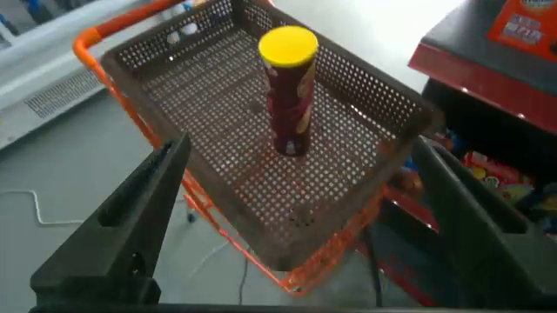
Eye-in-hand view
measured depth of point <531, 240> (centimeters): 7.5
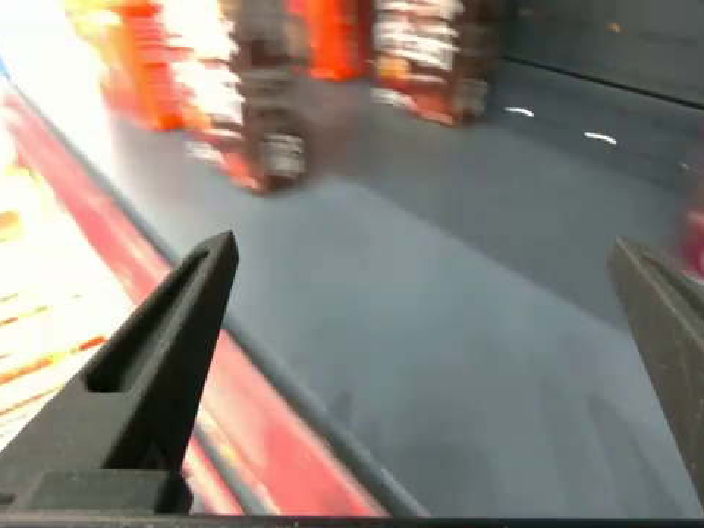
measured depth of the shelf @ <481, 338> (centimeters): 22.1
